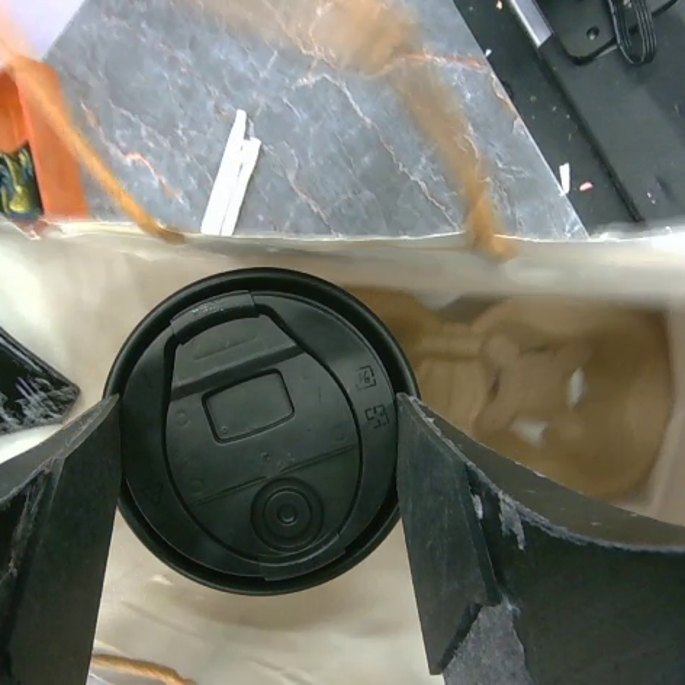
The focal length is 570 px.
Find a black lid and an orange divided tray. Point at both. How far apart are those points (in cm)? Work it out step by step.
Black lid: at (257, 380), depth ≈ 14.1 cm
Orange divided tray: at (0, 119), depth ≈ 63.5 cm
Gap in the image plane ≈ 39.4 cm
Depth gap = 63.5 - 14.1 = 49.4 cm
Straight-line distance = √(gap in the image plane² + depth gap²) = √(39.4² + 49.4²) = 63.2 cm
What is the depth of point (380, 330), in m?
0.142
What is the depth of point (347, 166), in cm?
41.9
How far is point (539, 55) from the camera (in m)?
0.344
